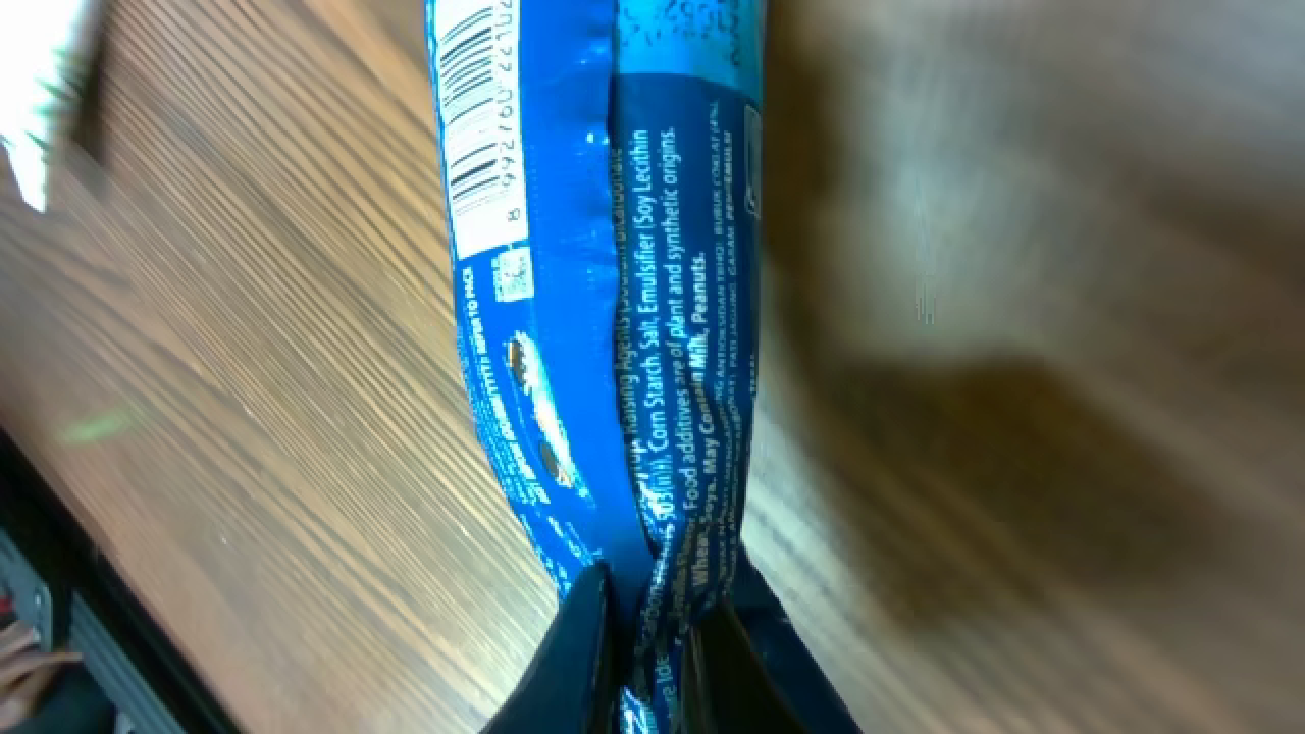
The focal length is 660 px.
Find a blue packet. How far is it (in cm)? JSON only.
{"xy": [600, 92], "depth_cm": 7.6}
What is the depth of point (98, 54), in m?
0.235
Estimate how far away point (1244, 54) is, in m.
0.092
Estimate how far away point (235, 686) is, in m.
0.337
